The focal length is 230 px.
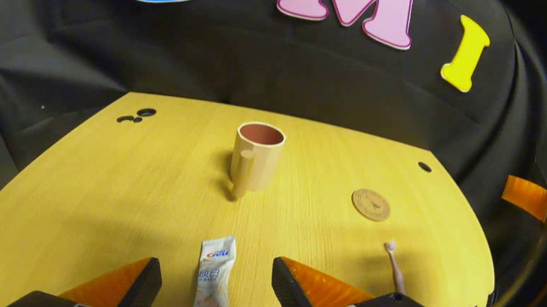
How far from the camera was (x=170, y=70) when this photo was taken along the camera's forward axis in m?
0.543

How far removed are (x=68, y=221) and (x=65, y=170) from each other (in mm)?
137

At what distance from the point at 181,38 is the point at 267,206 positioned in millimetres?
484

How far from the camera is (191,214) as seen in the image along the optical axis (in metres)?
0.298

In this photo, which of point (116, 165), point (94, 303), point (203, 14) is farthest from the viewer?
point (203, 14)

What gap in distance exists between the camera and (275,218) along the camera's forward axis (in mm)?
334

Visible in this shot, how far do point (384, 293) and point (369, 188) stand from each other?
256mm

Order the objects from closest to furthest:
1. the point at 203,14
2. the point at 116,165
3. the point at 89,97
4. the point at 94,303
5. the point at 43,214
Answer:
the point at 94,303, the point at 43,214, the point at 116,165, the point at 203,14, the point at 89,97

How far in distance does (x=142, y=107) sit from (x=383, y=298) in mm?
667

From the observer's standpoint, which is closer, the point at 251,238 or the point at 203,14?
the point at 251,238

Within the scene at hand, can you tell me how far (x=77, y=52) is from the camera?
0.415 meters

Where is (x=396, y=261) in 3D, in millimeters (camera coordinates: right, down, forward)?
(215, 189, 295)

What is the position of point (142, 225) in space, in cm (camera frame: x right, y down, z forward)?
(-17.2, 11.2, 25.6)

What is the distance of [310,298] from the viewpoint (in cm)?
9.1

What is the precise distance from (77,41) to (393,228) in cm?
92.6

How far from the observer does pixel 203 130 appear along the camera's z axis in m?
0.505

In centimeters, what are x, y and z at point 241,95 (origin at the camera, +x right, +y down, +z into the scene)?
(-8.4, -18.4, 61.1)

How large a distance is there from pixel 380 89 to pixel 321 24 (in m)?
0.250

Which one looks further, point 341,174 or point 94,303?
point 341,174

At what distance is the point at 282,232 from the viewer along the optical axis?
312 millimetres

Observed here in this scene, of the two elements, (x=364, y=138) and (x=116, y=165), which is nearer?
(x=116, y=165)

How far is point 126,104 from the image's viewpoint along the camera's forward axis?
550 mm

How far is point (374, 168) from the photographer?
0.530m
